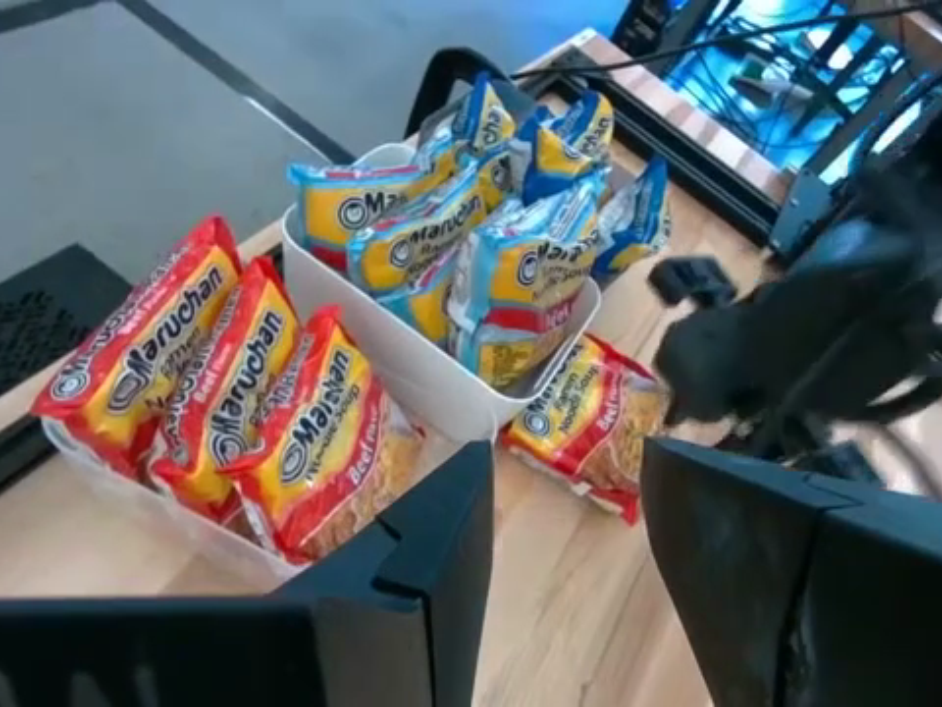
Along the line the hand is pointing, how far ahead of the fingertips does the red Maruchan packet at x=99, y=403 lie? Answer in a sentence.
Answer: Depth-wise, along the approach, the red Maruchan packet at x=99, y=403 lies in front of the fingers by 149 mm.
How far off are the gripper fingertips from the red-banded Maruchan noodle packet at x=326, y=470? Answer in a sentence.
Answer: The Euclidean distance from the gripper fingertips to the red-banded Maruchan noodle packet at x=326, y=470 is 237 mm.
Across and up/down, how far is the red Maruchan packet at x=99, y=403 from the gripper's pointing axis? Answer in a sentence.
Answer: The sideways and vertical offset from the gripper's axis to the red Maruchan packet at x=99, y=403 is 185 mm left and 53 mm down.
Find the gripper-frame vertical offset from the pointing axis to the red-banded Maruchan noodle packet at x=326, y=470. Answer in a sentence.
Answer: For the arm to point straight at the red-banded Maruchan noodle packet at x=326, y=470, its up/down shift in the gripper's frame is 106 mm down.
